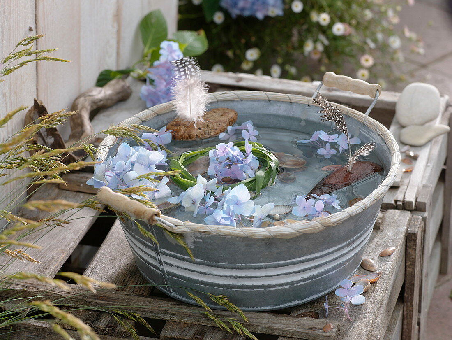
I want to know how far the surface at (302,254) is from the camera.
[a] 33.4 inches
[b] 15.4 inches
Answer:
a
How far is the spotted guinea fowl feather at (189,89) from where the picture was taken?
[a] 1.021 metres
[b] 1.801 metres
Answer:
a
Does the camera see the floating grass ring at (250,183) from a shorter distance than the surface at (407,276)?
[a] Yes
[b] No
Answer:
a
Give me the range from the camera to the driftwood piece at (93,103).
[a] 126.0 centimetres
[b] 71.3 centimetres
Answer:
a
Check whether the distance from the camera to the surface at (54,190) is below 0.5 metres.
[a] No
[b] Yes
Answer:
a
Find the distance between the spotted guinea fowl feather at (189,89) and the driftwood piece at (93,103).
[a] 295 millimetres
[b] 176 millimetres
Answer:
a
